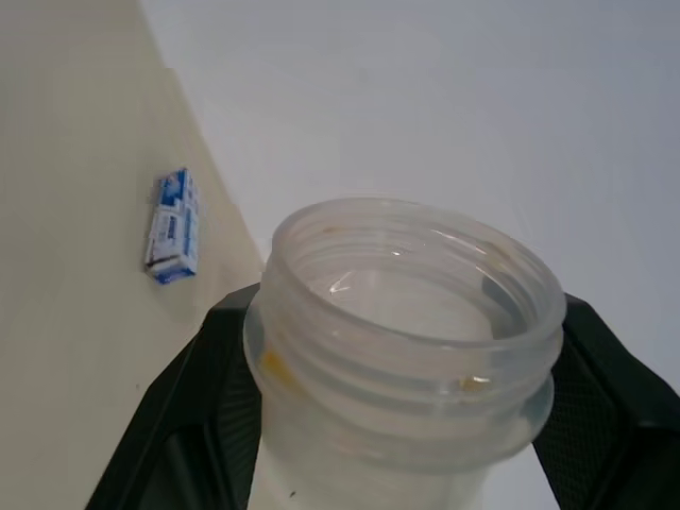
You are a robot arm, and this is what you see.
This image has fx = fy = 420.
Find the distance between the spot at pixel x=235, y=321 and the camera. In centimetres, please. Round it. 7 centimetres
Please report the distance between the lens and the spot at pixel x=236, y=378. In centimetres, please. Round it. 6 centimetres
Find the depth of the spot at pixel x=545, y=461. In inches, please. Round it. 3 inches
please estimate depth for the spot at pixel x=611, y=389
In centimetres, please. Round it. 6 centimetres
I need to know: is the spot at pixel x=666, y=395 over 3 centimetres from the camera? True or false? True
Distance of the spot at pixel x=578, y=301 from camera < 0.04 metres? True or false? False
